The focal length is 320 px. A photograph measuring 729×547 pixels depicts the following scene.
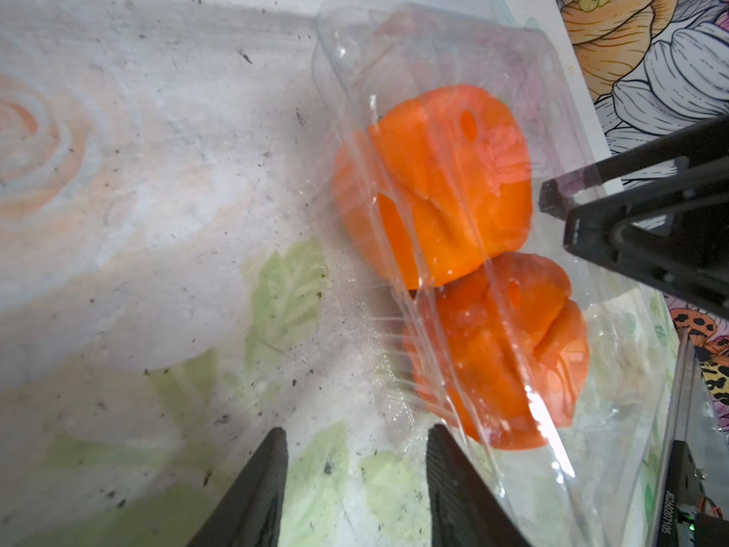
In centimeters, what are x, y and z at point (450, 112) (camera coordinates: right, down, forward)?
(3.2, -5.7, 12.0)

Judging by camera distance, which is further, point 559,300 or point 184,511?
point 559,300

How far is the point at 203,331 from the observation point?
4.18 inches

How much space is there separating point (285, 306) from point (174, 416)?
0.05m

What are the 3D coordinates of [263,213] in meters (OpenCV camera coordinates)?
(-0.040, -0.022, 0.125)

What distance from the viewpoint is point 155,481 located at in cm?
9.3

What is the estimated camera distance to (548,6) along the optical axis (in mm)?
389

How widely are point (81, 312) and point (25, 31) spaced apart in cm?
7.9

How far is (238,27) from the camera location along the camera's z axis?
5.17 inches

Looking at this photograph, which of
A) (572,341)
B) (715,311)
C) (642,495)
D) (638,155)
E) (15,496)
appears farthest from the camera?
(642,495)

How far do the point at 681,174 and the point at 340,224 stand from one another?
0.12 metres

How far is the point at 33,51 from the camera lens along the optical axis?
0.09 metres

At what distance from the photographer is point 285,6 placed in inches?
5.82

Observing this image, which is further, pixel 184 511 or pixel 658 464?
pixel 658 464

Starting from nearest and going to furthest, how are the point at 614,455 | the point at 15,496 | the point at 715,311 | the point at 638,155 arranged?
the point at 15,496 < the point at 715,311 < the point at 638,155 < the point at 614,455

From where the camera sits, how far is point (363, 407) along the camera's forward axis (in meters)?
0.14

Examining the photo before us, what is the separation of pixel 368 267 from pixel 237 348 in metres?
0.07

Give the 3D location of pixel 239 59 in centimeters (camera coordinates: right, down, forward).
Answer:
(-5.1, -8.2, 12.9)

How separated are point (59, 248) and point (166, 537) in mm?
82

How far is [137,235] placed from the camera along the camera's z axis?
0.10m

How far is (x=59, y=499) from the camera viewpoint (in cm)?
8.1

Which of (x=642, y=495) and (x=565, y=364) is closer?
(x=565, y=364)
